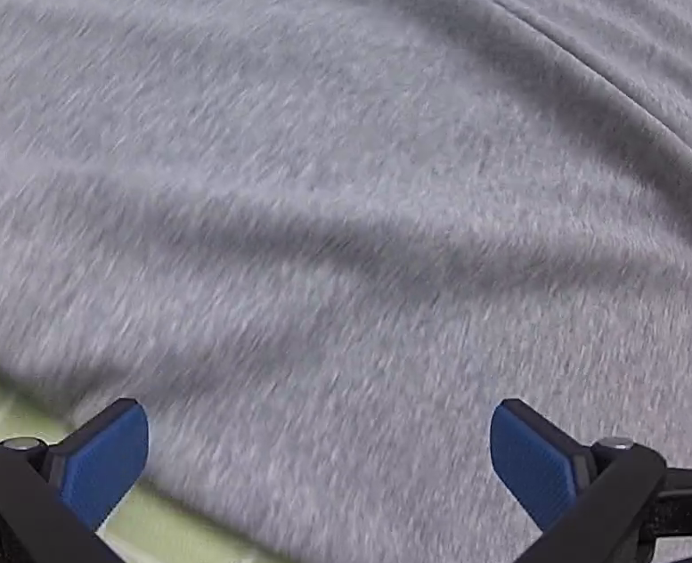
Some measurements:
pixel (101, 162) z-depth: 7.3in.
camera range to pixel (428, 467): 7.1in.
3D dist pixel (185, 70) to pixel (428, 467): 5.7in.
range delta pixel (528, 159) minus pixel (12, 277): 3.4in.
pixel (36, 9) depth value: 7.8in.
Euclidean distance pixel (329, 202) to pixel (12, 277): 3.7in.
